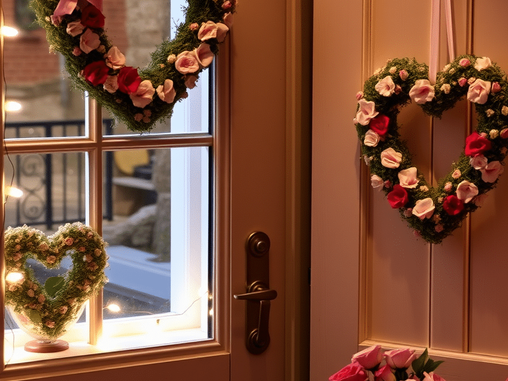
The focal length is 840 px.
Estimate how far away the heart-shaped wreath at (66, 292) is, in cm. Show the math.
Endpoints: (56, 231), (55, 340)
Real span ≈ 24.1 cm
Span in the image = √((56 - 55)² + (340 - 231)²) = 109 px
Depth = focal length × real span / span in the image = 840 × 24.1 / 109 = 185.7 cm
